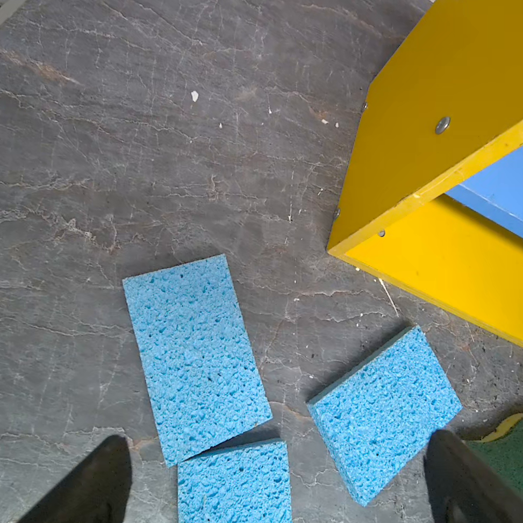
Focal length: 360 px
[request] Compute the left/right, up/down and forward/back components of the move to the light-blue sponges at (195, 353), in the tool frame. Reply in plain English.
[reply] The gripper should go 2.3 inches left, 3.3 inches down and 5.3 inches forward.
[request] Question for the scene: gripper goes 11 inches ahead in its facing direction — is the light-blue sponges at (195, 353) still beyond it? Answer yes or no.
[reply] no
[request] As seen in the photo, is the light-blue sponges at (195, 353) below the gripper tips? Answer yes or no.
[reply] No.
